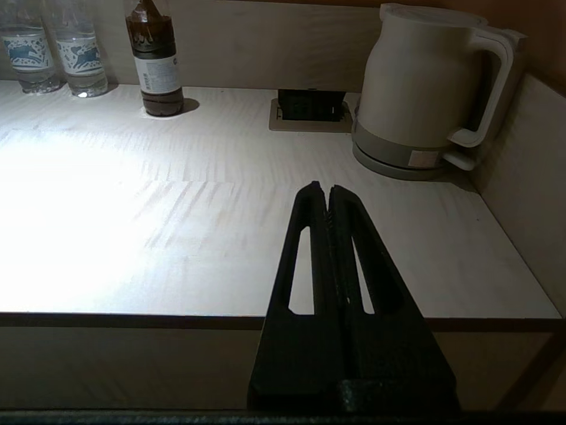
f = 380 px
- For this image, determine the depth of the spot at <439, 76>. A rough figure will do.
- 413 millimeters
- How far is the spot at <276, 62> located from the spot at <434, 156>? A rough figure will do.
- 371 millimeters
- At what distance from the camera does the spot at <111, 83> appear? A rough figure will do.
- 728 millimeters
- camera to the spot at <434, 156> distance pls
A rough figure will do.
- 469 millimeters
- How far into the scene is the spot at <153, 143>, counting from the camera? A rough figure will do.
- 558 millimeters
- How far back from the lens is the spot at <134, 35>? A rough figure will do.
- 561 millimeters
